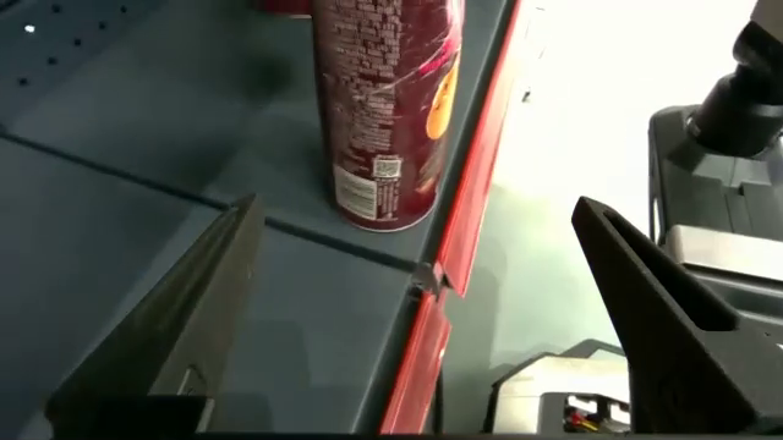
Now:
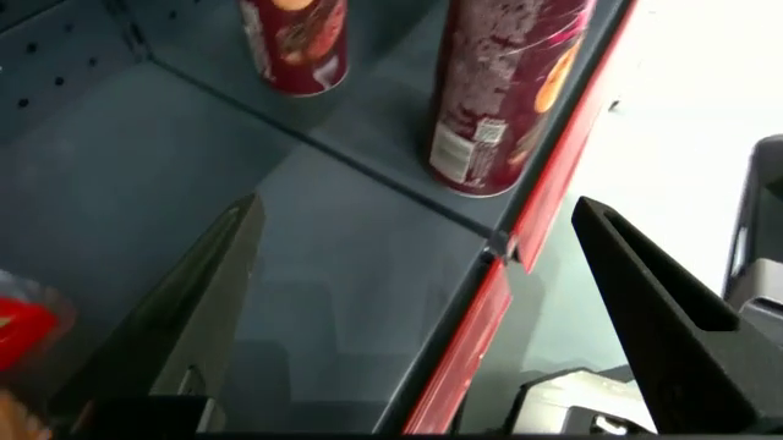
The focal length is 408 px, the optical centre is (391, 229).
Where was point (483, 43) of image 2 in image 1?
[355, 81]
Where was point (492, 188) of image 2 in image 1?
[407, 219]
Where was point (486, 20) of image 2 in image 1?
[350, 57]
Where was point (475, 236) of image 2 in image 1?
[399, 272]
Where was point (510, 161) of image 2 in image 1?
[419, 190]
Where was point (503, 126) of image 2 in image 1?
[399, 160]
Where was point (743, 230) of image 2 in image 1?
[656, 201]
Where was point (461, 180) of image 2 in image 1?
[373, 217]
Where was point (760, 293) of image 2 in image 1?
[680, 259]
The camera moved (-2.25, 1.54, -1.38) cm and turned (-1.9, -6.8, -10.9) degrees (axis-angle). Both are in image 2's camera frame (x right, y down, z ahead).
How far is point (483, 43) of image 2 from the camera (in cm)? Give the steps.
In image 1: (355, 81)
Lens distortion: small
Corrected for the turn = (355, 81) rotated by (1.9, 6.8, 10.9) degrees = (433, 66)
Shift in x = 433 − 483 = -50 px
Pixels from centre = 433 − 391 = 42 px
Depth = (focal length × move right − pixels from centre × move ahead) ÷ shift = (408 × (-2.25) − 42 × (-1.38)) ÷ (-50) = (-918 − (-57.96)) ÷ (-50) = -860.04 ÷ (-50) = 17.2 cm
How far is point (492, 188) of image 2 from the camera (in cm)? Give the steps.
In image 1: (407, 219)
Lens distortion: small
Corrected for the turn = (407, 219) rotated by (1.9, 6.8, 10.9) degrees = (459, 213)
Shift in x = 459 − 492 = -33 px
Pixels from centre = 459 − 391 = 68 px
Depth = (focal length × move right − pixels from centre × move ahead) ÷ shift = (408 × (-2.25) − 68 × (-1.38)) ÷ (-33) = (-918 − (-93.84)) ÷ (-33) = -824.16 ÷ (-33) = 25.0 cm
